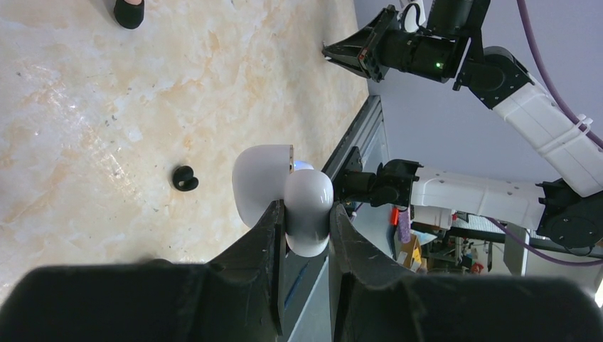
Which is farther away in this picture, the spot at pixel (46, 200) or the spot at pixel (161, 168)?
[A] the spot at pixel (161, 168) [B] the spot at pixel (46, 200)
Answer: A
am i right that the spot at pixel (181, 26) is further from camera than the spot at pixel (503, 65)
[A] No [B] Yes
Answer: A
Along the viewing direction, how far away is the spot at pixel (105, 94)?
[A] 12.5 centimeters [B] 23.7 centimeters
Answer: B
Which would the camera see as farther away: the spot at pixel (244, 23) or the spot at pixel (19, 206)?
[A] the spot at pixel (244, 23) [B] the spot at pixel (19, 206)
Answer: A
